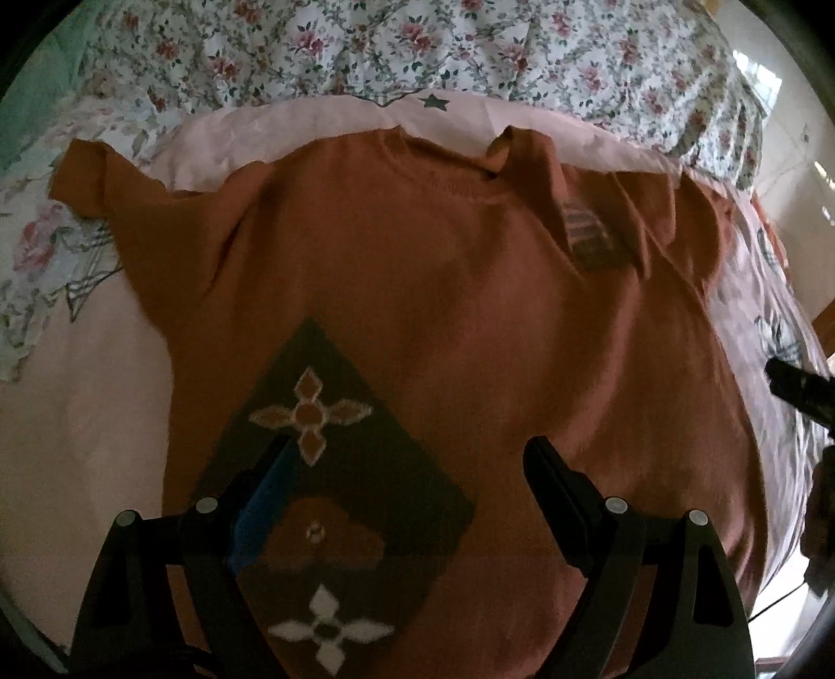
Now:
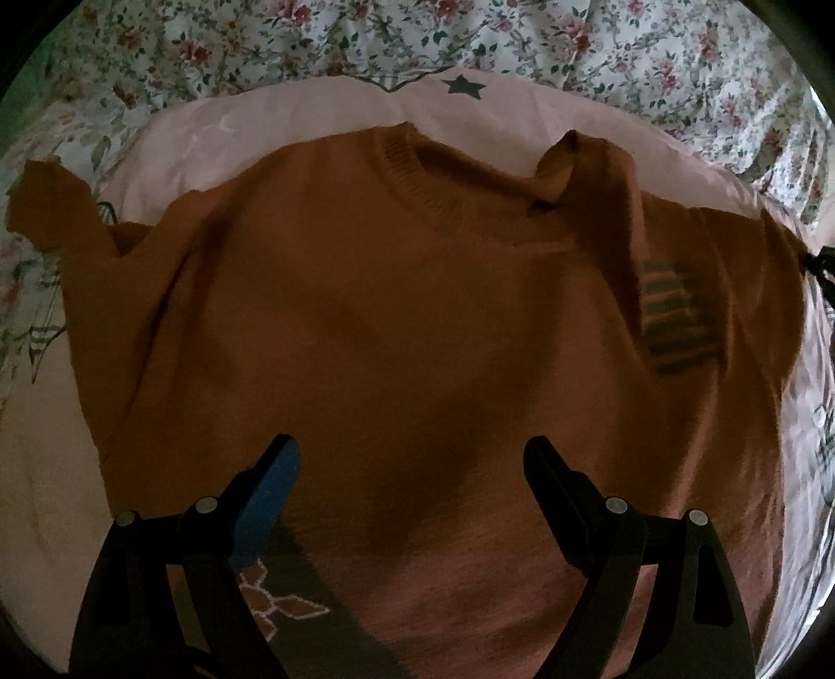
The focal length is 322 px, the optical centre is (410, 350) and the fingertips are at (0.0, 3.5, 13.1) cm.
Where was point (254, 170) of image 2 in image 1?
[296, 153]
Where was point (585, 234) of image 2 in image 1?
[521, 189]
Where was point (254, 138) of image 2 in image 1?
[285, 136]
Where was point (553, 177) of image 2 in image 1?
[496, 155]
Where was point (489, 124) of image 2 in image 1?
[453, 126]
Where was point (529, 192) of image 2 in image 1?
[482, 167]
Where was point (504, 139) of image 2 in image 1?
[464, 135]
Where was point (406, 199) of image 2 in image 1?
[402, 171]
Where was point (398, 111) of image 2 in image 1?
[390, 119]
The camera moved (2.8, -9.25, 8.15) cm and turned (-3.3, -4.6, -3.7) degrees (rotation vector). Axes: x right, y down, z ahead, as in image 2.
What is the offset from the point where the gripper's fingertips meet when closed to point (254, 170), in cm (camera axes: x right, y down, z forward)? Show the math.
Same point in image 1: (296, 153)
Lens distortion: too large to triangulate
Depth by eye ≈ 17.5 cm
Right of the camera ≈ -10.6 cm
Down from the camera ≈ -12.3 cm
From the fingertips = (right, down, depth) - fingertips = (-10.6, -12.3, 17.5) - (0.0, 3.5, 13.1) = (-10.6, -15.8, 4.4) cm
Between the fingers? no
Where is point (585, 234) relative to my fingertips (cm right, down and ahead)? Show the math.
Same point in image 1: (521, 189)
Lens distortion: too large to triangulate
Depth by eye ≈ 18.3 cm
Right of the camera ≈ 11.8 cm
Down from the camera ≈ -7.8 cm
From the fingertips = (right, down, depth) - fingertips = (11.8, -7.8, 18.3) - (0.0, 3.5, 13.1) = (11.8, -11.3, 5.2) cm
Between the fingers? no
